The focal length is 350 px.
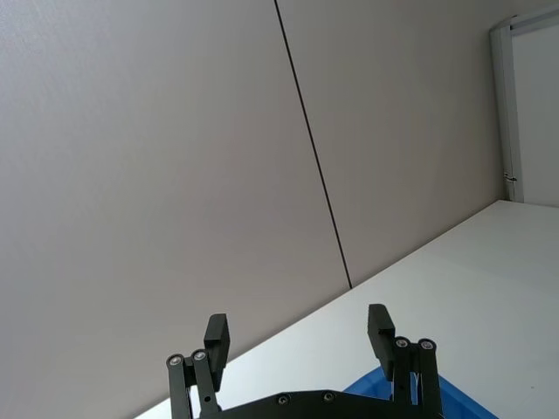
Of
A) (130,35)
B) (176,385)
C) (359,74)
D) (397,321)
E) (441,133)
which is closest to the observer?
(176,385)

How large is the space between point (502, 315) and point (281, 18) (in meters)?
0.497

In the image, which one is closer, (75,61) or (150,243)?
(75,61)

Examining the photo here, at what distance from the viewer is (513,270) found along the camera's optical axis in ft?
1.712

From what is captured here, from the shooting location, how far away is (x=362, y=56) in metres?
0.543

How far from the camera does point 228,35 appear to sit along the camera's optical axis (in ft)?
1.475

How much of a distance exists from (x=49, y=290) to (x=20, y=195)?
112 millimetres

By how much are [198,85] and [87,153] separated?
0.158 metres

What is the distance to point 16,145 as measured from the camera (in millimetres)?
364

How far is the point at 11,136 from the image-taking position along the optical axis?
36.2cm

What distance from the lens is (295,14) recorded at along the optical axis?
0.486m

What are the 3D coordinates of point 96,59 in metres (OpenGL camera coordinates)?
(-0.210, 0.165, -0.388)

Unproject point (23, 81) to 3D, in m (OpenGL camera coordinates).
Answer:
(-0.273, 0.130, -0.361)

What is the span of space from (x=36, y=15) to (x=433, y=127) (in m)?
0.609

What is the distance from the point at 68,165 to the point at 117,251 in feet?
0.378

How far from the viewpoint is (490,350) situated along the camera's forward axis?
399 mm

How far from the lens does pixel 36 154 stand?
14.69 inches

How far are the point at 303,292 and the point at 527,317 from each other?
302 mm

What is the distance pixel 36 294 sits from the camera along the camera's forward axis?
1.269ft

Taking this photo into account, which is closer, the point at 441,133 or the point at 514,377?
the point at 514,377

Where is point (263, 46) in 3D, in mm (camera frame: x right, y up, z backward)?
(-24, 217, -472)

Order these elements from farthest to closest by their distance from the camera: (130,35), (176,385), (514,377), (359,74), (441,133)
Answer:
(441,133)
(359,74)
(130,35)
(514,377)
(176,385)

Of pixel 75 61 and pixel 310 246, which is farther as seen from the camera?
pixel 310 246
